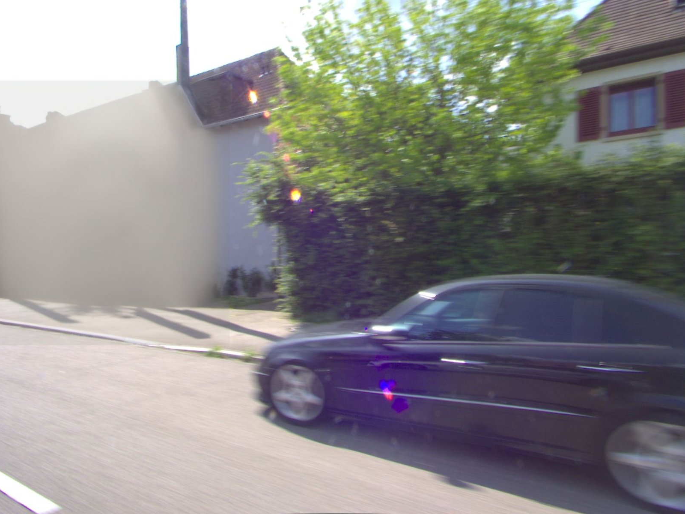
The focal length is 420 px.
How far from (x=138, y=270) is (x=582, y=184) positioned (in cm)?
1463

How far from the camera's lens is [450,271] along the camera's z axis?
911 cm

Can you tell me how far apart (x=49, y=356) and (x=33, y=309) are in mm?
8256

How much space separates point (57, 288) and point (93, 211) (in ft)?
15.2

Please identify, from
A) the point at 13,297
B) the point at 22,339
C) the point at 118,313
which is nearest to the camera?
the point at 22,339

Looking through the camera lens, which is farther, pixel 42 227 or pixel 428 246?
pixel 42 227

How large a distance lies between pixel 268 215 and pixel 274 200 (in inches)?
26.4

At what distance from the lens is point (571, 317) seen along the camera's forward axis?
10.0ft

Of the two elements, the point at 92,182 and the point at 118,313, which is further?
the point at 92,182

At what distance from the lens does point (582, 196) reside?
797cm

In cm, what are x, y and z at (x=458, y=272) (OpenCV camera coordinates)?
(239, 30, 870)

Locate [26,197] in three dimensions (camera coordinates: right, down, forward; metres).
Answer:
(-19.51, -3.54, 25.68)

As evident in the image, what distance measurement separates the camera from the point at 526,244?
332 inches

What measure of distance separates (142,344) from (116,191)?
53.4ft

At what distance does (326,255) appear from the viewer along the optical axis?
10.6 m

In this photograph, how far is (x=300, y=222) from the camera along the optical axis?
11.2 meters

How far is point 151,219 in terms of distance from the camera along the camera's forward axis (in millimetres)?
19854

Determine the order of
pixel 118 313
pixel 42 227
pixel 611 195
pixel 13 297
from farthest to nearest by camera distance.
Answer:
pixel 42 227 → pixel 13 297 → pixel 118 313 → pixel 611 195

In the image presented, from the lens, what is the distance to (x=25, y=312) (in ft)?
43.0

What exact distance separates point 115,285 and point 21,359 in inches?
393

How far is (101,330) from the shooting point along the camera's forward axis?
396 inches

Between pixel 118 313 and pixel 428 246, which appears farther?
pixel 118 313

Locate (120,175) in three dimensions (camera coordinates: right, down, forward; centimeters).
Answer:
(-1153, -406, 2163)
